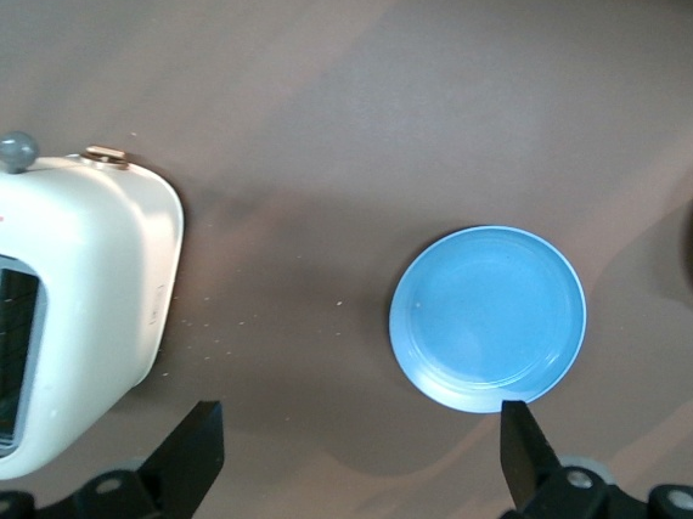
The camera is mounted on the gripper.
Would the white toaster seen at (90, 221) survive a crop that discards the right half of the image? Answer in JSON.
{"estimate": "yes"}
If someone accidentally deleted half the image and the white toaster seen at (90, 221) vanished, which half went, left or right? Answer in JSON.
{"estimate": "left"}
